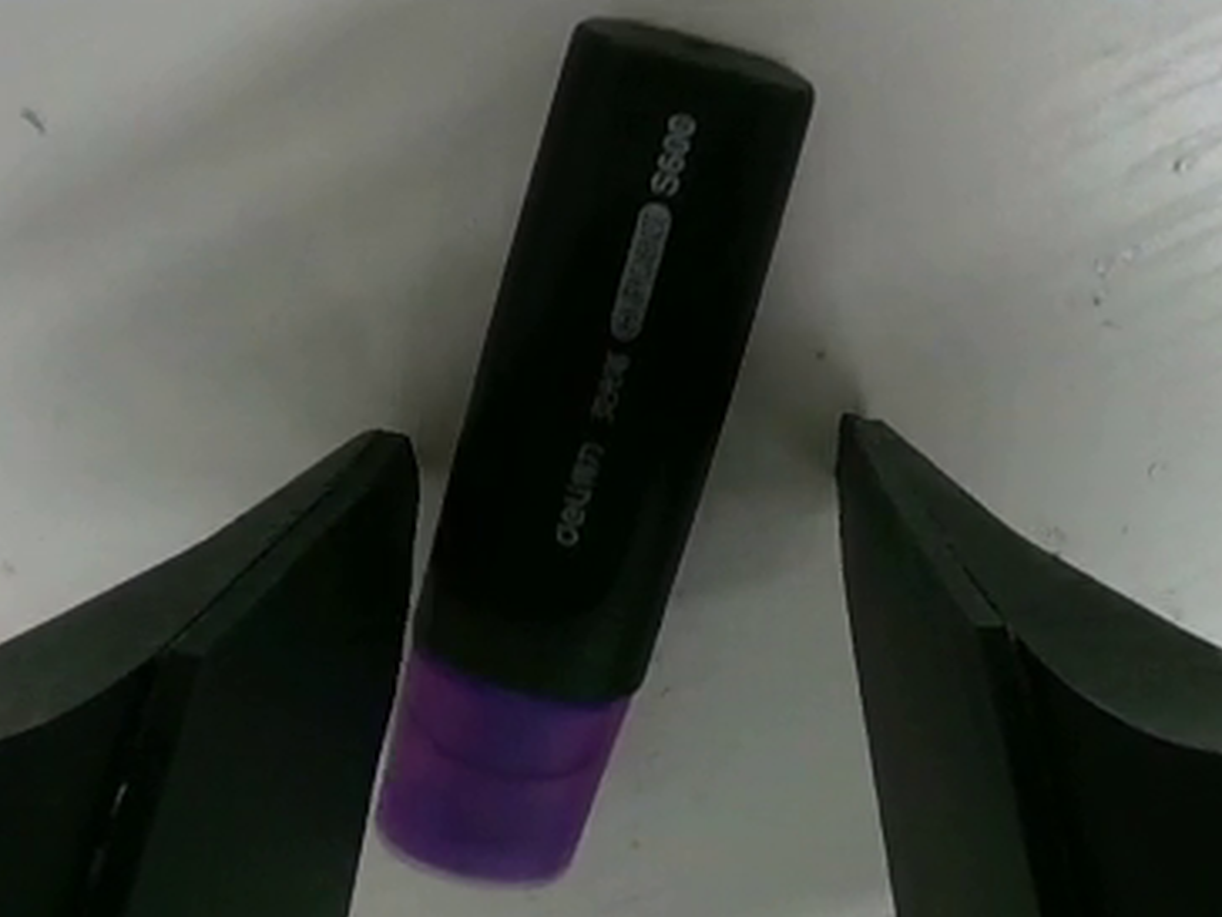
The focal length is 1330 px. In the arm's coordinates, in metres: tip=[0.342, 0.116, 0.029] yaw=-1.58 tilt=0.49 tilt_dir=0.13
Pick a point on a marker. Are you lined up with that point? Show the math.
Marker: at (616, 445)
Where the gripper would land: (624, 453)
Gap right in the picture ≈ 0.001 m
Gap up in the picture ≈ 0.008 m
Picture right, in the arm's axes = (cos(yaw), sin(yaw)) = (cos(-1.58), sin(-1.58)) = (-0.009, -1.000)
Picture up, in the arm's axes = (-sin(yaw), cos(yaw)) = (1.000, -0.009)
Move = gap right * picture right + gap up * picture up = 0.001 * (-0.009, -1.000) + 0.008 * (1.000, -0.009) = (0.008, -0.001) m
New position = tip + move = (0.342, 0.116) + (0.008, -0.001) = (0.350, 0.115) m
Distance to move = sqrt(0.008^2 + (-0.001)^2) = 0.008 m
Lined up (within 0.02 m)? 0.008 < 0.02, so yes
